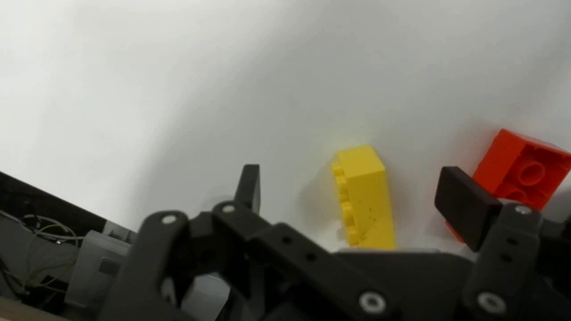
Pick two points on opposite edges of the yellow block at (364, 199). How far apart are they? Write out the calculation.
True span ≈ 2.4 cm
Opposite edges: (340, 205), (388, 195)
Span in pixels = sqrt((388 - 340)^2 + (205 - 195)^2) = 49 px
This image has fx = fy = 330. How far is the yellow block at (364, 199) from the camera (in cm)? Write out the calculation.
Depth = focal length * true span / span in pixels = 330 * 2.4 / 49 = 16.2 cm
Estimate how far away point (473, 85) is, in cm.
16.9
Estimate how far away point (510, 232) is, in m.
0.10
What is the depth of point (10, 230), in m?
1.14
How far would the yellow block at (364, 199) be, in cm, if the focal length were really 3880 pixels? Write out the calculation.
Depth = focal length * true span / span in pixels = 3880 * 2.4 / 49 = 190.0 cm
